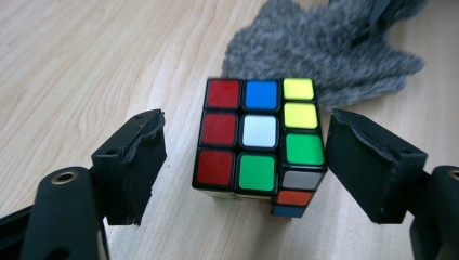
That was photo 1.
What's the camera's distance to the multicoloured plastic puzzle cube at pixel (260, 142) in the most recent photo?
Approx. 0.098 m

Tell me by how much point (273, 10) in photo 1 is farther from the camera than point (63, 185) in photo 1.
Approx. 0.122 m

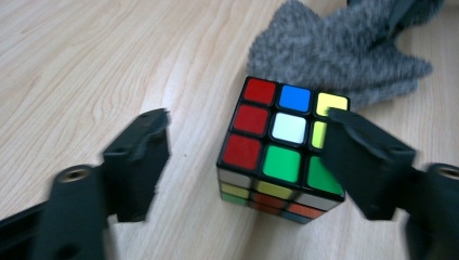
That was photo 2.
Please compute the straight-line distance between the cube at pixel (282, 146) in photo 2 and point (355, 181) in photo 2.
Approx. 0.033 m

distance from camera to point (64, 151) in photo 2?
Approx. 0.168 m

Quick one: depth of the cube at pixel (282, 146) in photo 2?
Approx. 0.103 m

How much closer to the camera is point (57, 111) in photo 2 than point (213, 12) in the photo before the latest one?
0.057 m

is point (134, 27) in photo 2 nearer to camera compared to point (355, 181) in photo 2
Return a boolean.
False

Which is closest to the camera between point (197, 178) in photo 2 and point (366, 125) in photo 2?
Point (366, 125) in photo 2

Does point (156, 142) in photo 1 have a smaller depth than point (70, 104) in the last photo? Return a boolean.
True

